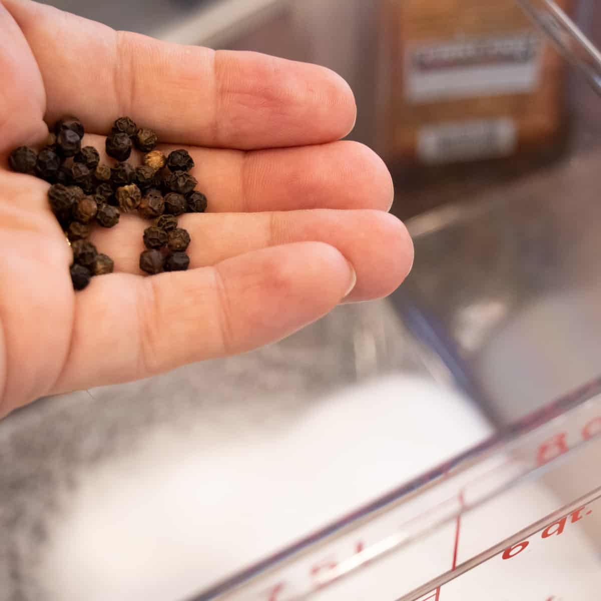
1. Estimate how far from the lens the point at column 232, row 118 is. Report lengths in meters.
0.20 meters
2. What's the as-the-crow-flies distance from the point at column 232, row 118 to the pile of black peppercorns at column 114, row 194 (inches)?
1 inch
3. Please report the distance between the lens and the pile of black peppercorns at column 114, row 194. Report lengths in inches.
8 inches
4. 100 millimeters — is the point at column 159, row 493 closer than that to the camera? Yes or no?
no
